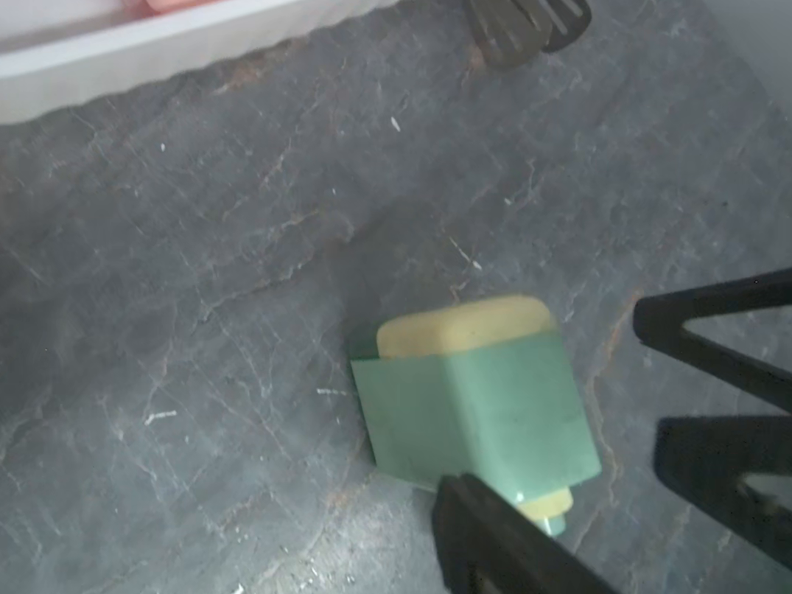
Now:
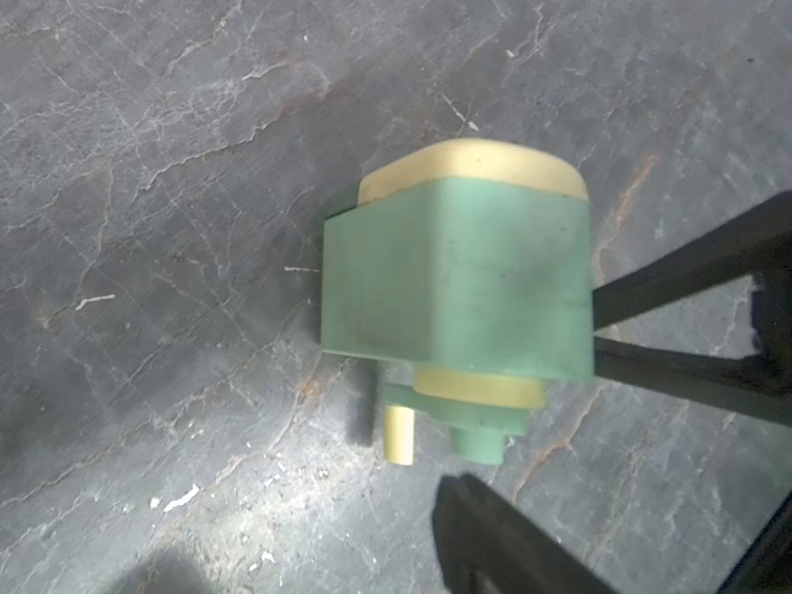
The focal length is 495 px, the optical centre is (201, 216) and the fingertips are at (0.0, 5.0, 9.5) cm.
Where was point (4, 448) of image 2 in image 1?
[84, 545]
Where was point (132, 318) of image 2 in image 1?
[190, 432]
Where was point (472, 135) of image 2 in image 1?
[474, 283]
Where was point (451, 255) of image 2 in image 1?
[474, 416]
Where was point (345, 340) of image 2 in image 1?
[400, 472]
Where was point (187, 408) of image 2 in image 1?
[235, 514]
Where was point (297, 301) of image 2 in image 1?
[328, 420]
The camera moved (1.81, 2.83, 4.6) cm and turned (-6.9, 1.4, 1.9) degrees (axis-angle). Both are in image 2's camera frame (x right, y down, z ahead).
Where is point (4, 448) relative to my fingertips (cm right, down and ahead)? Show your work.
Same point in image 1: (84, 545)
Lens distortion: small
Corrected for the turn = (84, 545) rotated by (6.9, -1.4, -1.9) degrees = (89, 470)
Shift in x = 89 - 4 = 85 px
Pixels from centre = 89 - 201 = -112 px
Depth = (focal length * move right - pixels from centre * move ahead) / shift = (495 * 1.81 - (-112) * 4.6) / 85 = (895.95 - (-515.2)) / 85 = 1411.15 / 85 = 16.6 cm
Right of the camera ~ -6.6 cm
Down from the camera ~ 7.3 cm
Offset = (right, down, depth) - fingertips = (-6.6, 7.3, 16.6) - (0.0, 5.0, 9.5) = (-6.6, 2.3, 7.1) cm
Between the fingers? no
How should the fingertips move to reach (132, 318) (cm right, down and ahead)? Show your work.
Same point in image 1: (190, 432)
Lens distortion: small
Corrected for the turn = (190, 432) rotated by (6.9, -1.4, -1.9) degrees = (185, 365)
Shift in x = 185 - 132 = 53 px
Pixels from centre = 185 - 201 = -16 px
Depth = (focal length * move right - pixels from centre * move ahead) / shift = (495 * 1.81 - (-16) * 4.6) / 53 = (895.95 - (-73.6)) / 53 = 969.55 / 53 = 18.3 cm
Right of the camera ~ -2.6 cm
Down from the camera ~ 3.5 cm
Offset = (right, down, depth) - fingertips = (-2.6, 3.5, 18.3) - (0.0, 5.0, 9.5) = (-2.6, -1.5, 8.8) cm
Between the fingers? no
